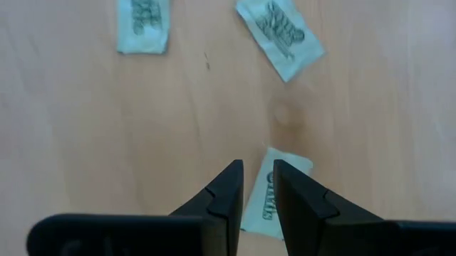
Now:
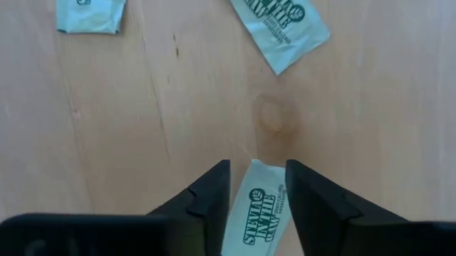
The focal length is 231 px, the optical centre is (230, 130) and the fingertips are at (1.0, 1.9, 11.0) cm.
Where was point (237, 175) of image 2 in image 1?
[256, 162]
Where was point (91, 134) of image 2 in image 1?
[138, 133]
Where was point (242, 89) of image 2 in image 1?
[258, 94]
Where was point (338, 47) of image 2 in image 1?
[332, 61]
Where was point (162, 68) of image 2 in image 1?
[196, 79]
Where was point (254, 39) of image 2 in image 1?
[266, 55]
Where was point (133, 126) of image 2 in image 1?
[172, 126]
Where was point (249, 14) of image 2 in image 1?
[262, 37]
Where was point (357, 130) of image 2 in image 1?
[349, 125]
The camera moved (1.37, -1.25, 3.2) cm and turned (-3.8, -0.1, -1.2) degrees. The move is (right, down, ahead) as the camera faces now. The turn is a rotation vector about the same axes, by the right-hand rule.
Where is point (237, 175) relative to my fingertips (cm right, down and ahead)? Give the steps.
In image 1: (256, 162)
Lens distortion: small
Corrected for the turn = (256, 162) rotated by (3.8, 0.1, 1.2) degrees = (256, 147)
Shift in y = 147 - 175 = -28 px
Pixels from centre = 147 - 130 = 17 px
Depth = (focal length * move down - pixels from centre * move ahead) / shift = (231 * (-1.25) - 17 * 3.2) / (-28) = (-288.75 - 54.4) / (-28) = -343.15 / (-28) = 12.3 cm
Right of the camera = (x - centre x) * depth / focal length = (237 - 230) * 12.3 / 231 = 0.4 cm
Down from the camera = (y - centre y) * depth / focal length = (175 - 130) * 12.3 / 231 = 2.4 cm
Offset = (right, down, depth) - fingertips = (0.4, 2.4, 12.3) - (1.0, 1.9, 11.0) = (-0.6, 0.5, 1.3) cm
Between the fingers? maybe
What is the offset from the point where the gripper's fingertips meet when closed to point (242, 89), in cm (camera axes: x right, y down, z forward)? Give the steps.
In image 1: (258, 94)
Lens distortion: small
Corrected for the turn = (258, 94) rotated by (3.8, 0.1, 1.2) degrees = (260, 79)
Shift in x = 260 - 242 = 18 px
Pixels from centre = 260 - 230 = 30 px
Depth = (focal length * move right - pixels from centre * move ahead) / shift = (231 * 1.37 - 30 * 3.2) / 18 = (316.47 - 96) / 18 = 220.47 / 18 = 12.2 cm
Right of the camera = (x - centre x) * depth / focal length = (242 - 230) * 12.2 / 231 = 0.6 cm
Down from the camera = (y - centre y) * depth / focal length = (89 - 130) * 12.2 / 231 = -2.2 cm
Offset = (right, down, depth) - fingertips = (0.6, -2.2, 12.2) - (1.0, 1.9, 11.0) = (-0.4, -4.1, 1.2) cm
Between the fingers? no
